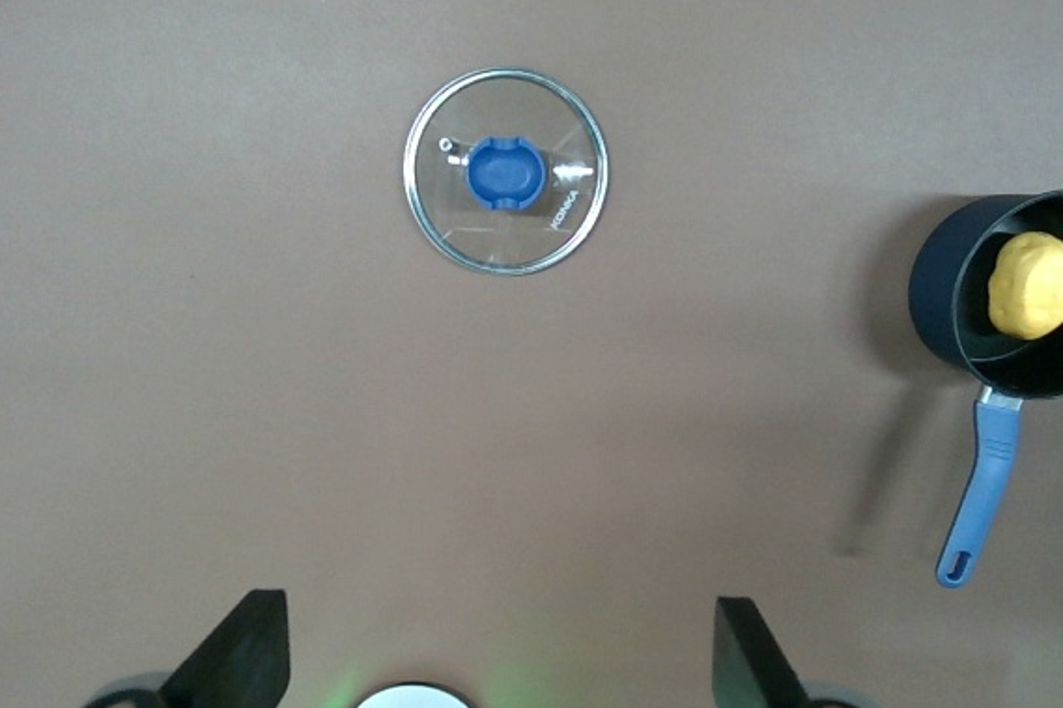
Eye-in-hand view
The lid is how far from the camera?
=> 55.8 cm
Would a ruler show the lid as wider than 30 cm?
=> No
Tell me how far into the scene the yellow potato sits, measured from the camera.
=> 57.9 cm
